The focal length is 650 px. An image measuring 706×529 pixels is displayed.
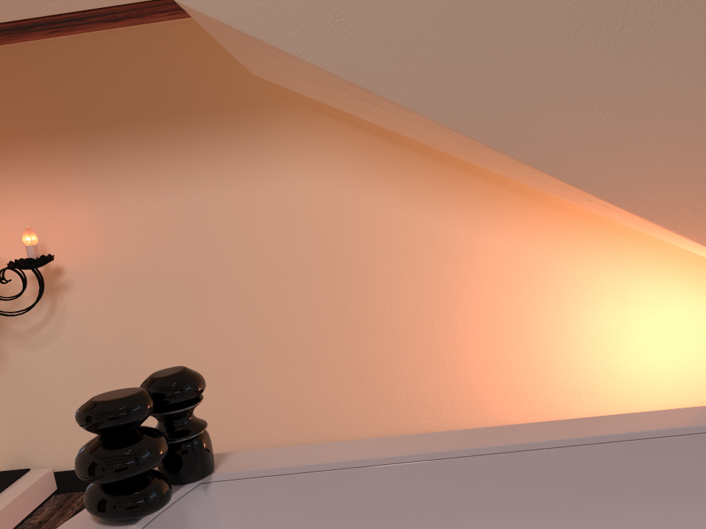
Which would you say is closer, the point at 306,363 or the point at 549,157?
the point at 549,157

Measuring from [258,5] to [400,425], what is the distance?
1.94 m

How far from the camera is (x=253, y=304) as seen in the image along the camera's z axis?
2.73 metres

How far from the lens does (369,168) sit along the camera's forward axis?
2645 mm

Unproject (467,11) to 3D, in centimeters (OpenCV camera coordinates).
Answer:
(23, -51, 135)

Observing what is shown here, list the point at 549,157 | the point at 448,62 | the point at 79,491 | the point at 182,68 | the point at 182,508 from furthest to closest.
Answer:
the point at 79,491
the point at 182,68
the point at 549,157
the point at 448,62
the point at 182,508

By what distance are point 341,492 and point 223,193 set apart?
67.7 inches

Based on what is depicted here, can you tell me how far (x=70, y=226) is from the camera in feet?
8.95

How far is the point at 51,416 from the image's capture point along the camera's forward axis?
9.35 ft

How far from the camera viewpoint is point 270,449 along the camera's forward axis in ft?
4.26

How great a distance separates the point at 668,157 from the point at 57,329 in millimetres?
2421

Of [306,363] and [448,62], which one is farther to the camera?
[306,363]

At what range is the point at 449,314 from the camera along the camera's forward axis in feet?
8.85

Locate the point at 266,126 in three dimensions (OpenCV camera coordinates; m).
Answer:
(-0.35, -0.56, 2.65)

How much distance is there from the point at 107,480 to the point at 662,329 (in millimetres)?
2342

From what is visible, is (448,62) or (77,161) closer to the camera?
(448,62)

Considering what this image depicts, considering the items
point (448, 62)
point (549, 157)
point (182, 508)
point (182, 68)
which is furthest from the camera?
point (182, 68)

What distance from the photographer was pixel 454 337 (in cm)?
271

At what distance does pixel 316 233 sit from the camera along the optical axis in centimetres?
268

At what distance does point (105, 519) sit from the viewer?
1035mm

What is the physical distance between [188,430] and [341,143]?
5.55ft

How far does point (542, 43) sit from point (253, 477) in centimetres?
106

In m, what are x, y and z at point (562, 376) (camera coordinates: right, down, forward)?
(0.87, 0.47, 2.72)
